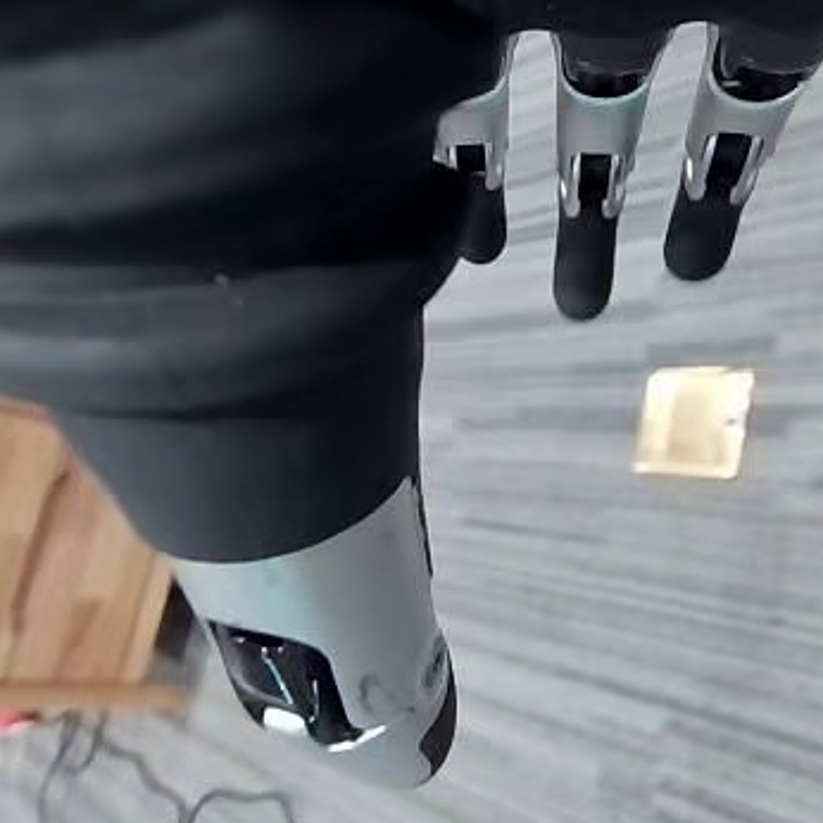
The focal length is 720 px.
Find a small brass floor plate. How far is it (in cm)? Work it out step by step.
Pixel: (695, 405)
Endpoints: (685, 475), (702, 367)
Size in the image = √((702 - 685)² + (475 - 367)²) = 109 px
Real size ≈ 11.0 cm
Distance = focal length × real size / size in the image = 720 × 11.0 / 109 = 72.7 cm
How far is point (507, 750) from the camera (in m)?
0.73
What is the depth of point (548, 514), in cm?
79.0
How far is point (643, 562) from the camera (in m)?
0.70
